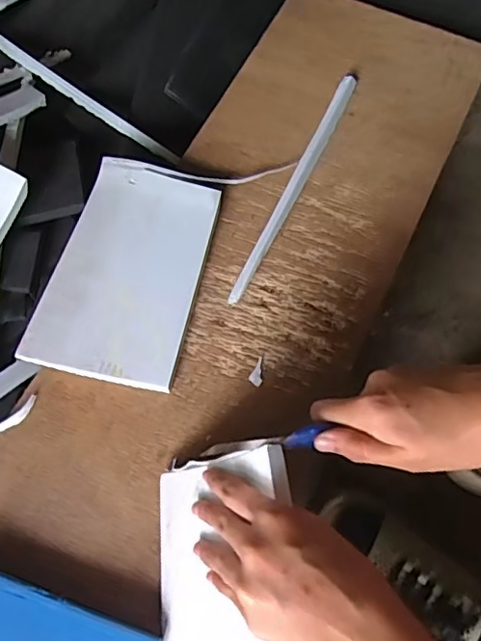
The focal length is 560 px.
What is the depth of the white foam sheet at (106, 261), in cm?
49.3
